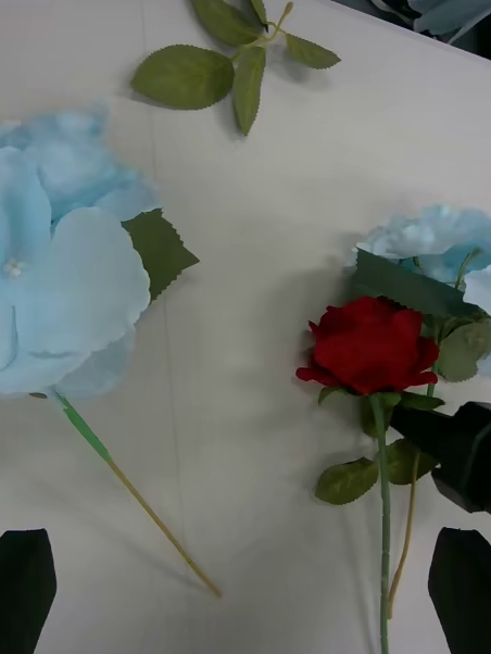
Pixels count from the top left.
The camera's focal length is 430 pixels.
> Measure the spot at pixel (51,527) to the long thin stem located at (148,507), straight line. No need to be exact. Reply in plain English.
The long thin stem located at (148,507) lies at a distance from the spot at pixel (51,527) of about 0.05 metres.
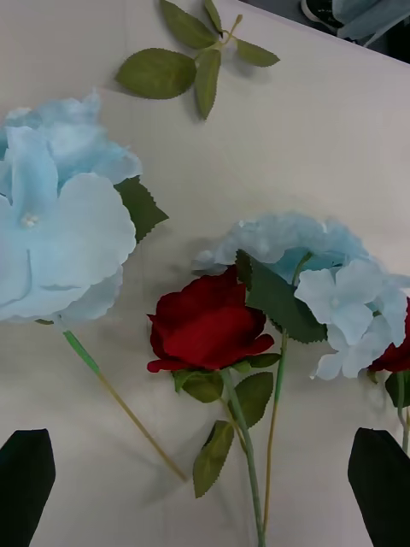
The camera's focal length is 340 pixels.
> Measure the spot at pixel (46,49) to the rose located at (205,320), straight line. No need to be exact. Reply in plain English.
The rose located at (205,320) lies at a distance from the spot at pixel (46,49) of about 0.23 metres.
